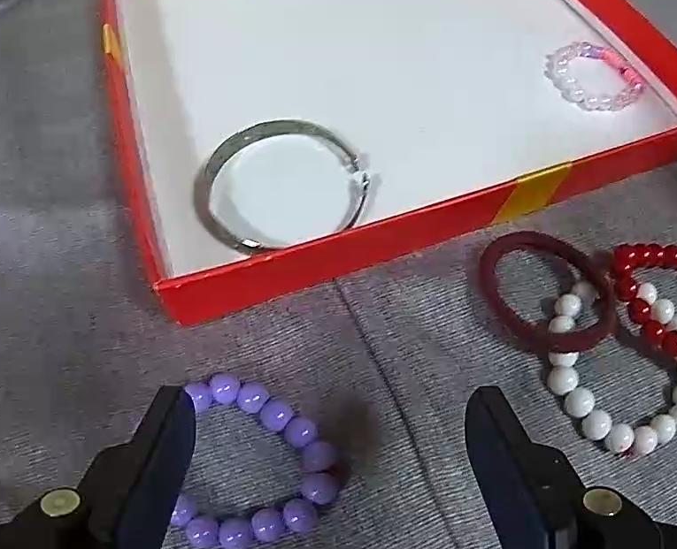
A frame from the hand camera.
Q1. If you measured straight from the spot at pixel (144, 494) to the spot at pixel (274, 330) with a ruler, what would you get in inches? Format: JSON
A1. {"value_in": 3.9}

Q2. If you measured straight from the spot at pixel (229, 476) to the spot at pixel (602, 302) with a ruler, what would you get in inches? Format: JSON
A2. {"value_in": 5.5}

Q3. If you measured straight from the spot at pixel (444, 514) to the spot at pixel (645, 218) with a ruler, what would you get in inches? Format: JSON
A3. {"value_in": 5.9}

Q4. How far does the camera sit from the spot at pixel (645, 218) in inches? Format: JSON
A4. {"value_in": 8.1}

